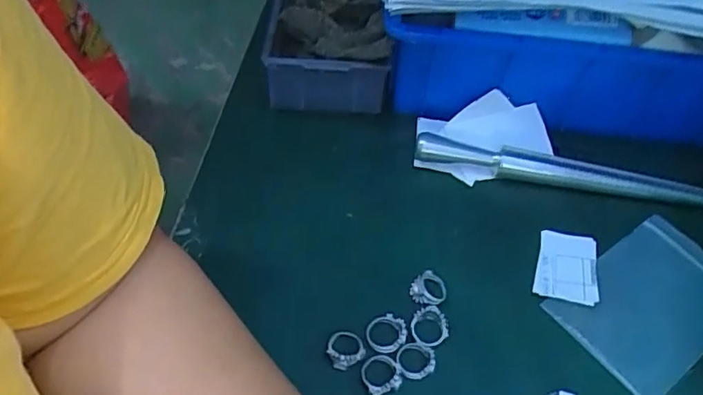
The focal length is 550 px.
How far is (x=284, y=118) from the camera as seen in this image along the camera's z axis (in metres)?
0.449

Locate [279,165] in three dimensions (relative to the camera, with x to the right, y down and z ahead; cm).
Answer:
(-5.6, -2.5, 43.1)

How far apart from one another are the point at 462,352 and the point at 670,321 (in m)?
0.131

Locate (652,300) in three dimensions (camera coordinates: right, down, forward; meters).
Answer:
(0.189, 0.065, 0.345)

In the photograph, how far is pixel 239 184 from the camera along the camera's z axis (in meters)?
0.420

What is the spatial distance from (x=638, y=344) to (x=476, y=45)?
217 mm

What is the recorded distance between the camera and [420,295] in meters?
0.341

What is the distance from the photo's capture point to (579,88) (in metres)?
0.403

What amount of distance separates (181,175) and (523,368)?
4.678ft

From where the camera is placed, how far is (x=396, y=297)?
0.337 metres

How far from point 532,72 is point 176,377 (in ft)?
0.994

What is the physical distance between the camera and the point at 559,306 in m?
0.342

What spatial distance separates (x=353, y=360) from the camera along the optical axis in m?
0.314

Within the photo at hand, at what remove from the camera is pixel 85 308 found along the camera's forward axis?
0.809 feet

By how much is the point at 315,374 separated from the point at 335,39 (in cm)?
25.6

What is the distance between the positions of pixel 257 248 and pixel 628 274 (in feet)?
0.791

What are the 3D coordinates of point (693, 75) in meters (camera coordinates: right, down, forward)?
(0.243, -0.086, 0.391)

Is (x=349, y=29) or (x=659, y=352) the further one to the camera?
(x=349, y=29)

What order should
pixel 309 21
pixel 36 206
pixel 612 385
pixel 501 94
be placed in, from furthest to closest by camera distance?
pixel 309 21
pixel 501 94
pixel 612 385
pixel 36 206

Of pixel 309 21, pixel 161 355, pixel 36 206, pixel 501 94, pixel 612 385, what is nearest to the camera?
pixel 36 206

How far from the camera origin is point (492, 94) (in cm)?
40.3

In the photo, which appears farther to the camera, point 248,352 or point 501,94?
point 501,94
